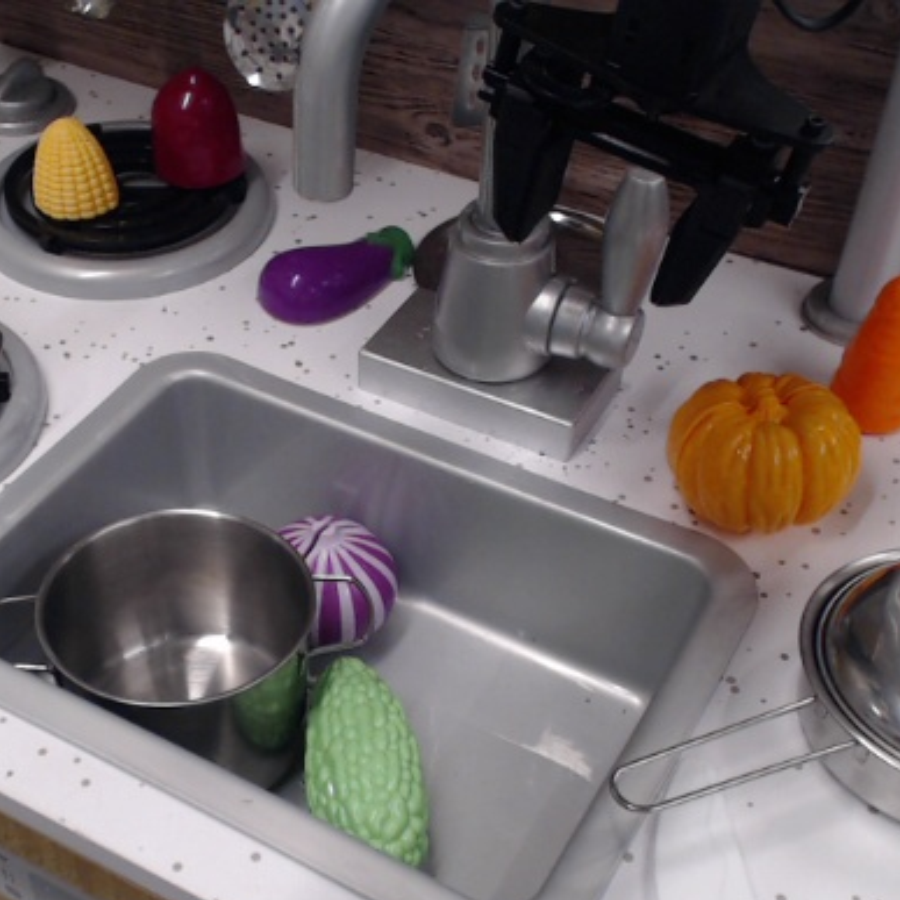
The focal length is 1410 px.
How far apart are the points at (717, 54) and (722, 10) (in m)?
0.019
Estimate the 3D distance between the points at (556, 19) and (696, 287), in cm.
8.9
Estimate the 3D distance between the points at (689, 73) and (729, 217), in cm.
4.2
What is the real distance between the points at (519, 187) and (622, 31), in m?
0.063
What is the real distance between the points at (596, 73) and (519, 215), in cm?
5.7
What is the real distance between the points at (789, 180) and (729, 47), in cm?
4.3
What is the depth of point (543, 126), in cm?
42.5
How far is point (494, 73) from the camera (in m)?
0.430
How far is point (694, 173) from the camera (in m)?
0.412
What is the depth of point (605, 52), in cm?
39.6
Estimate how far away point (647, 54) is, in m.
0.389
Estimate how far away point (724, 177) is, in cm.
39.9
